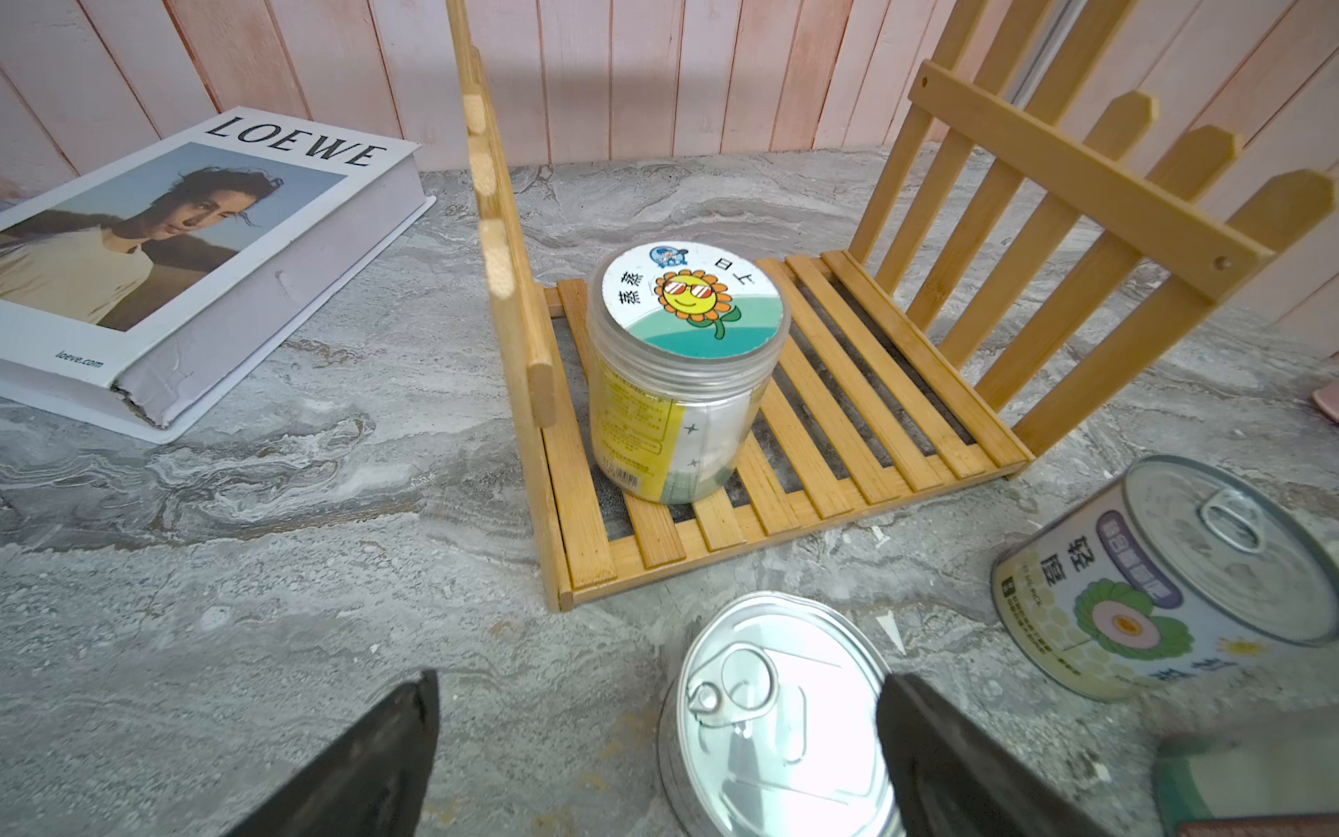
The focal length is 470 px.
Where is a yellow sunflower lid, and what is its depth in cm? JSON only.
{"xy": [690, 298], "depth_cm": 18.9}
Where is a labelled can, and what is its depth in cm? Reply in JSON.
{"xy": [1178, 582], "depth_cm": 16.7}
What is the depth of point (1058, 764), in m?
0.199
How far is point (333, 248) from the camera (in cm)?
32.1
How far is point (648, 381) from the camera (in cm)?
17.5
